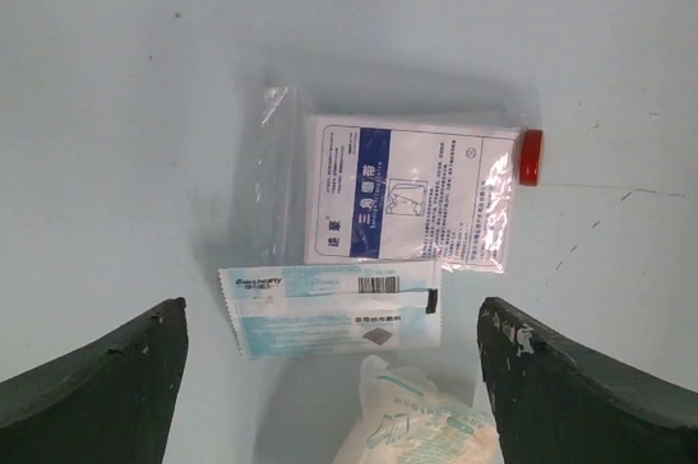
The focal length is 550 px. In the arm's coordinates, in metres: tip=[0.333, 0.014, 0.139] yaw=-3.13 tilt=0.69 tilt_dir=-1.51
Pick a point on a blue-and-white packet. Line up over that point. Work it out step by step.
Blue-and-white packet: pixel (410, 190)
Going straight down, the gripper lands at: (342, 244)
Offset right in the image ≈ 0.030 m
Offset up in the image ≈ 0.025 m
Image right, in the arm's axes = (cos(yaw), sin(yaw)) = (cos(-3.13), sin(-3.13)) = (-1.000, -0.012)
Image up, in the arm's axes = (-sin(yaw), cos(yaw)) = (0.012, -1.000)
Move = offset right * image right + offset up * image up = 0.030 * (-1.000, -0.012) + 0.025 * (0.012, -1.000) = (-0.030, -0.025) m
New position = tip + move = (0.333, 0.014) + (-0.030, -0.025) = (0.303, -0.011) m
Distance to move = sqrt((-0.030)^2 + (-0.025)^2) = 0.039 m
Lined up already (within 0.02 m)? 0.039 >= 0.02, so no
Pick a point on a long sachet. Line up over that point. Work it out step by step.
Long sachet: pixel (303, 324)
Going straight down, the gripper lands at: (342, 244)
Offset right in the image ≈ -0.021 m
Offset up in the image ≈ -0.044 m
Image right, in the arm's axes = (cos(yaw), sin(yaw)) = (cos(-3.13), sin(-3.13)) = (-1.000, -0.012)
Image up, in the arm's axes = (-sin(yaw), cos(yaw)) = (0.012, -1.000)
Move = offset right * image right + offset up * image up = -0.021 * (-1.000, -0.012) + (-0.044) * (0.012, -1.000) = (0.020, 0.044) m
New position = tip + move = (0.333, 0.014) + (0.020, 0.044) = (0.353, 0.058) m
Distance to move = sqrt(0.020^2 + 0.044^2) = 0.048 m
Lined up already (within 0.02 m)? 0.048 >= 0.02, so no
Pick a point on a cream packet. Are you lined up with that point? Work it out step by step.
Cream packet: pixel (403, 459)
Going straight down, the gripper lands at: (342, 244)
Offset right in the image ≈ 0.030 m
Offset up in the image ≈ -0.108 m
Image right, in the arm's axes = (cos(yaw), sin(yaw)) = (cos(-3.13), sin(-3.13)) = (-1.000, -0.012)
Image up, in the arm's axes = (-sin(yaw), cos(yaw)) = (0.012, -1.000)
Move = offset right * image right + offset up * image up = 0.030 * (-1.000, -0.012) + (-0.108) * (0.012, -1.000) = (-0.031, 0.108) m
New position = tip + move = (0.333, 0.014) + (-0.031, 0.108) = (0.302, 0.122) m
Distance to move = sqrt((-0.031)^2 + 0.108^2) = 0.112 m
Lined up (within 0.02 m)? 0.112 >= 0.02, so no
